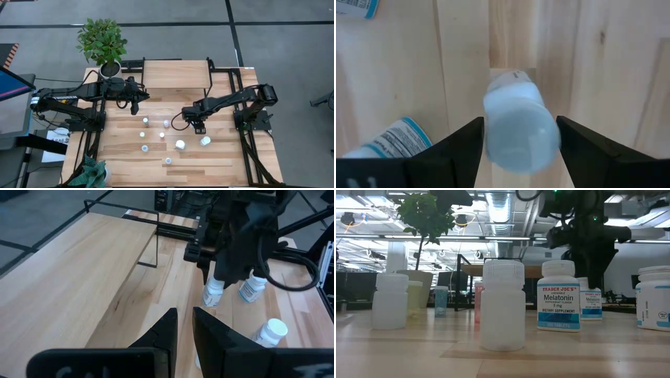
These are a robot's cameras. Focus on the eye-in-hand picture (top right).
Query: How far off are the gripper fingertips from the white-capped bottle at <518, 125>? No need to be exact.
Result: Approximately 2 cm
